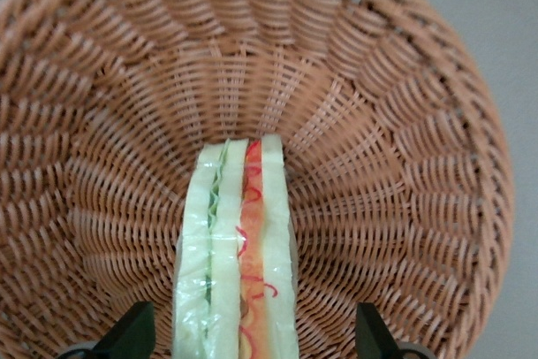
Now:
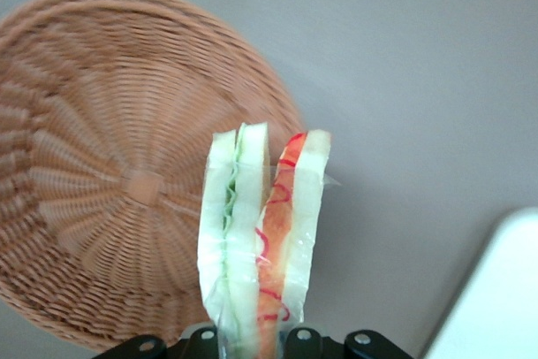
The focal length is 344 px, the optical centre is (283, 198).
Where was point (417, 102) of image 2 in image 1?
out of view
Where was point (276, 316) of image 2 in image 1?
moved
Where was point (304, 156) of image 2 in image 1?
moved
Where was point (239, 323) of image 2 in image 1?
moved
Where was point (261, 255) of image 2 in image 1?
moved
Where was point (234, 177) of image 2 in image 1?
moved
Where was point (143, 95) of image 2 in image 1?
[265, 100]
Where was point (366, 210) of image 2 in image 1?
[501, 319]
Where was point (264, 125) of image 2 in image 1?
moved
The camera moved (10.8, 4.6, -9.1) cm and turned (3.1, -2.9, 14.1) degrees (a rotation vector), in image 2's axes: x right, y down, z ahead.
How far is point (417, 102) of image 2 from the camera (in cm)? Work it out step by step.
Same point in image 1: out of view, so can't triangulate
Estimated depth ≈ 29.8 cm
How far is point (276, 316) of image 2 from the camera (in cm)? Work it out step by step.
Same point in image 1: it moved, so can't triangulate
Estimated depth ≈ 12.5 cm
